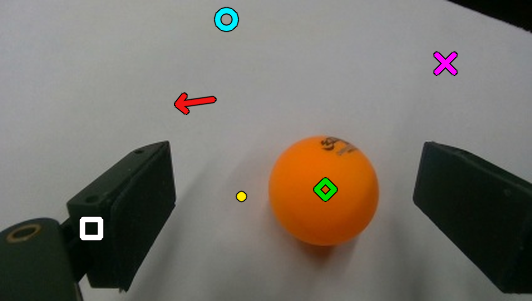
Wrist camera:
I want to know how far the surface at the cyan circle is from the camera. 172 millimeters
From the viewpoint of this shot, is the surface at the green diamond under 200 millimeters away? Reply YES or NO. YES
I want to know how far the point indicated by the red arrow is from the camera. 137 millimeters
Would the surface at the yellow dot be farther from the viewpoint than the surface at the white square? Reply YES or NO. YES
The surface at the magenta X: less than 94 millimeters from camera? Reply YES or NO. NO
